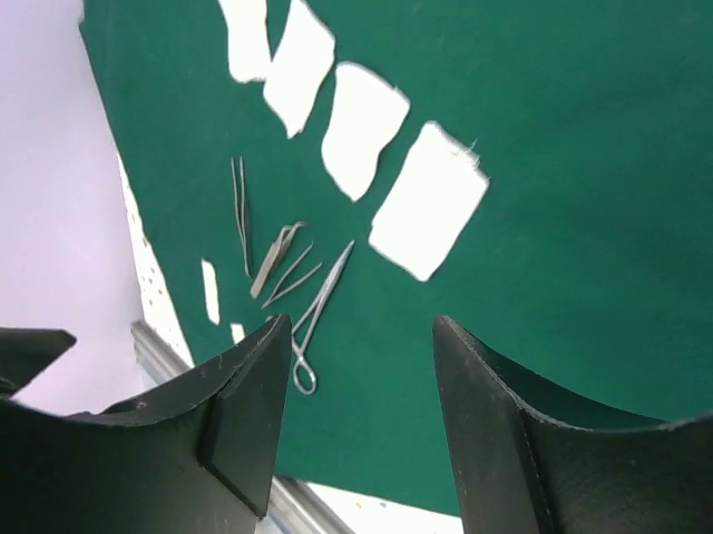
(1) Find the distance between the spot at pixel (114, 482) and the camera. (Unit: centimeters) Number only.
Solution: 5.1
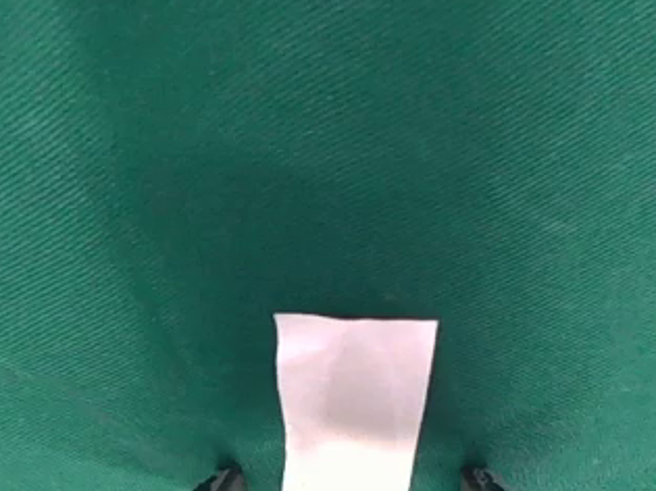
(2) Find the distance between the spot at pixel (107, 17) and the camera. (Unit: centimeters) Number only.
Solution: 9.3
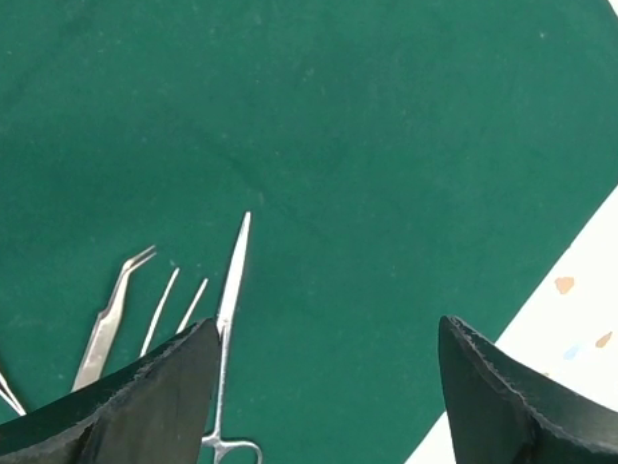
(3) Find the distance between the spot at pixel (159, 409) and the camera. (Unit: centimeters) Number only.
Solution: 10.2
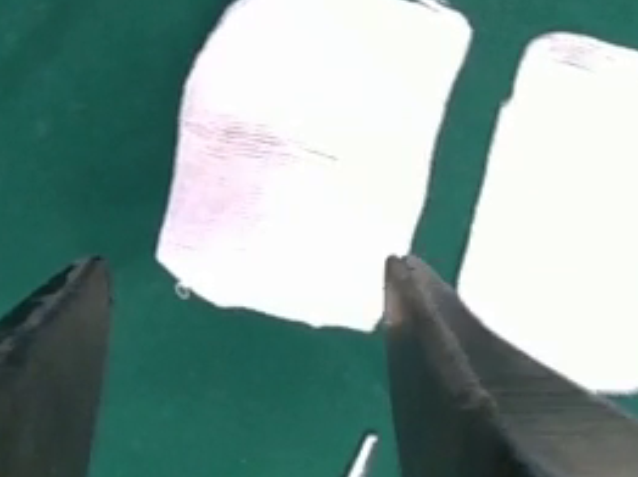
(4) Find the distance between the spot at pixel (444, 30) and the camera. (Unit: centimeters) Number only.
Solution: 17.2
